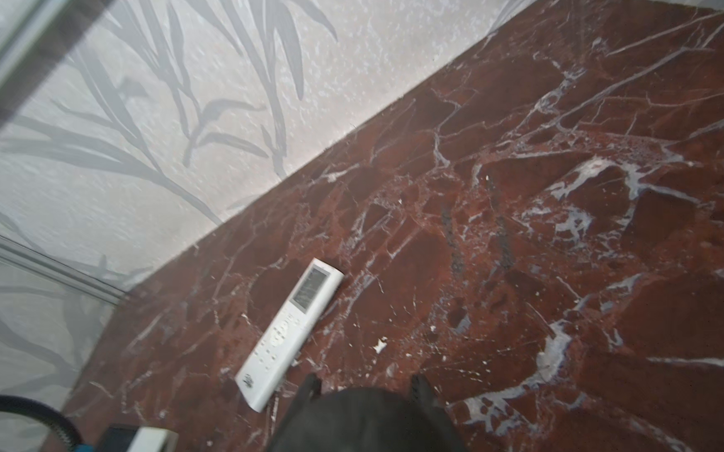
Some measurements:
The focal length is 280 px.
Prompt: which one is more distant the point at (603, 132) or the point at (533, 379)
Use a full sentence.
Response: Of the point at (603, 132) and the point at (533, 379), the one farther from the camera is the point at (603, 132).

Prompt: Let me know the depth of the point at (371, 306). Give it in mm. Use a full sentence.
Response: From where the picture was taken, the point at (371, 306) is about 287 mm away.

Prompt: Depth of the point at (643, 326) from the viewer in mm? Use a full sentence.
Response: From the viewpoint of this photo, the point at (643, 326) is 171 mm away.

